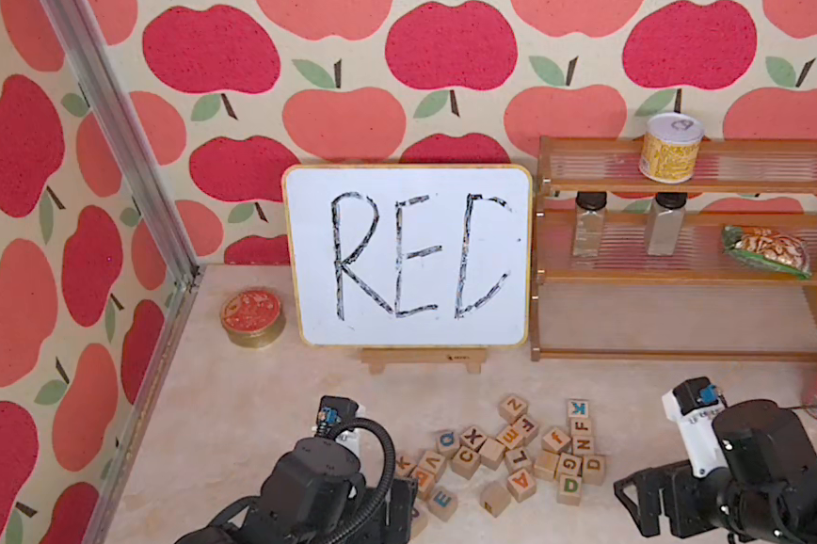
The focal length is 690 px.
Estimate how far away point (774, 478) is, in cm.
56.2
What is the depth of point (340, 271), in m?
1.00
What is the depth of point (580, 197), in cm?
97.2
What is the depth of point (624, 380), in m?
1.08
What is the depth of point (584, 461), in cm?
95.4
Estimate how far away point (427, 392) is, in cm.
106.2
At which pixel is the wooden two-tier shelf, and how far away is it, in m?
(758, 255), 0.972 m
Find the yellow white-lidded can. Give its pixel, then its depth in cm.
(665, 160), 90.3 cm
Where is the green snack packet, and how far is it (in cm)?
(785, 252), 96.1 cm
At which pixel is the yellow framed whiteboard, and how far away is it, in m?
(388, 255), 0.993 m
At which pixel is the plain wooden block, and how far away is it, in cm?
(497, 496), 94.4 cm
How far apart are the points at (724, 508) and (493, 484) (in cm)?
39.9
